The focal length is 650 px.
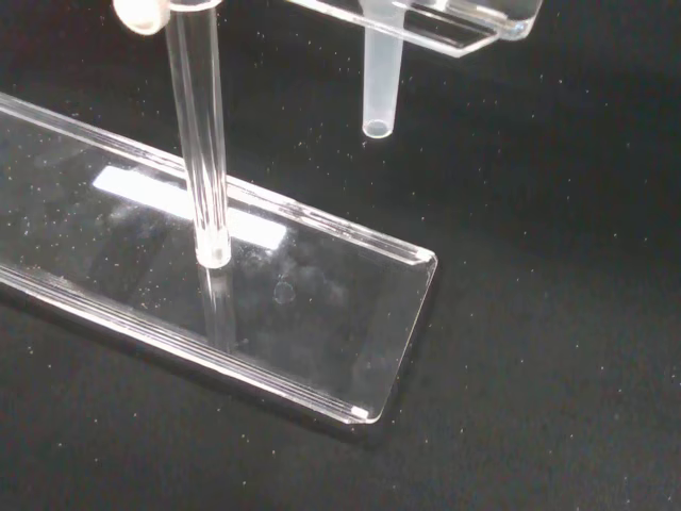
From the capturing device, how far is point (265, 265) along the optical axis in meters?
0.309

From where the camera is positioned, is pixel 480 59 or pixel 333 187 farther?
pixel 480 59

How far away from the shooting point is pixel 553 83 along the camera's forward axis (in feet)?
1.384

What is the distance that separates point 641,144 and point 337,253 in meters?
0.210

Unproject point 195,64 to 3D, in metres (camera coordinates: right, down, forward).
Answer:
(-0.047, -0.061, 0.208)

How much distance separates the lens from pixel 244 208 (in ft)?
1.080

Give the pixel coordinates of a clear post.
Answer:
[200,137]

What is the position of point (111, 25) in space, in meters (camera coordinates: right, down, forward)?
(-0.143, -0.144, 0.406)

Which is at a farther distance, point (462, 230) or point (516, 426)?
point (462, 230)

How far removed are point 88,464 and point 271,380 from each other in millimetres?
76

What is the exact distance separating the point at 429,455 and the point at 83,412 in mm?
140

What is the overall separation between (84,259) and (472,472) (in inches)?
7.70

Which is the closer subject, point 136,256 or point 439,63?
point 136,256

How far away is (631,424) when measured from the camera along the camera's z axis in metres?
0.285

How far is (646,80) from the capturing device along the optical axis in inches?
17.15

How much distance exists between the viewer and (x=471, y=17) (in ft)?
0.426

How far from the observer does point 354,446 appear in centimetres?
26.5

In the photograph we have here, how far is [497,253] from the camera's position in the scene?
0.334 m
